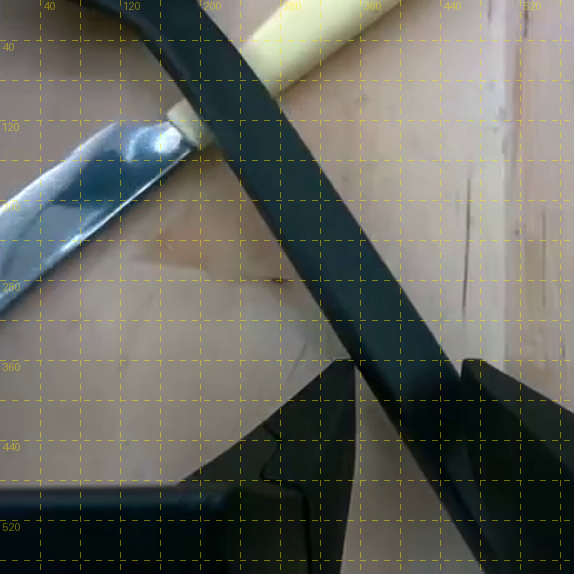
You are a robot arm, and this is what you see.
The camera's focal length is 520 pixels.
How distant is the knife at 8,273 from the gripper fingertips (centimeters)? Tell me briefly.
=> I'd put it at 8.2 centimeters.
